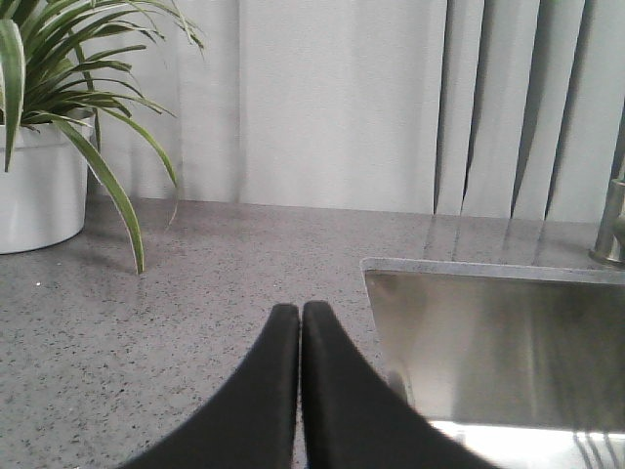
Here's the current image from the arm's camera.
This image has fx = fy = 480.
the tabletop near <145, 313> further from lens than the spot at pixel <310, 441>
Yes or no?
Yes.
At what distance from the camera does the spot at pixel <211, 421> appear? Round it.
3 in.
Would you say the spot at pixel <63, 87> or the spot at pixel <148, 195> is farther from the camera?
The spot at pixel <148, 195>.
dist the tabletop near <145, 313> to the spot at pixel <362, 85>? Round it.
17 in.
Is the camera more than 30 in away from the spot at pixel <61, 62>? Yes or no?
No.
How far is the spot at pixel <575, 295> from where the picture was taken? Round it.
21 in.
